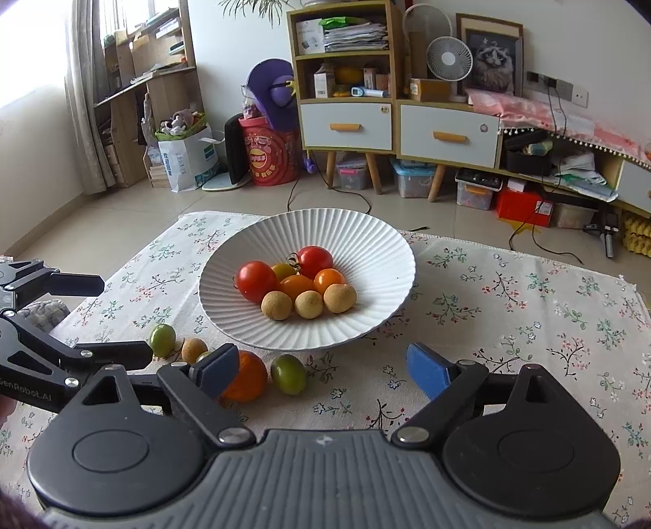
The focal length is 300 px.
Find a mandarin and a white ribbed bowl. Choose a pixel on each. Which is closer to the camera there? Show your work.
Mandarin: at (248, 377), depth ≈ 20.3 cm
White ribbed bowl: at (366, 236), depth ≈ 32.4 cm
Depths: 20.3 < 32.4
Closer to the camera: mandarin
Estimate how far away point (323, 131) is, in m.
1.08
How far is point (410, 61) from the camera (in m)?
0.88
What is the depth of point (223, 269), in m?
0.30
